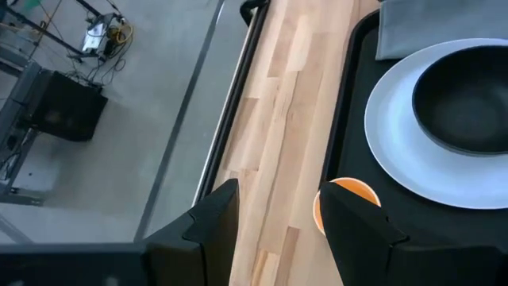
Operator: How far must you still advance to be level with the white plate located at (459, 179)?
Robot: Roughly 22.8 cm
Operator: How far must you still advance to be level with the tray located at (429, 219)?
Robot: Roughly 21.0 cm
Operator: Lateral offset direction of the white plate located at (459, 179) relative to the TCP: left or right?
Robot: Right
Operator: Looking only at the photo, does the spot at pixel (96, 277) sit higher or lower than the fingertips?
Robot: Lower
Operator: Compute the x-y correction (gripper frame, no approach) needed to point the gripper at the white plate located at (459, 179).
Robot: Right 27.8 cm, down 11.4 cm
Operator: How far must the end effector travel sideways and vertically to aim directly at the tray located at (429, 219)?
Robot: Right 23.7 cm, down 16.8 cm
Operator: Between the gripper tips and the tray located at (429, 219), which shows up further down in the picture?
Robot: The tray located at (429, 219)
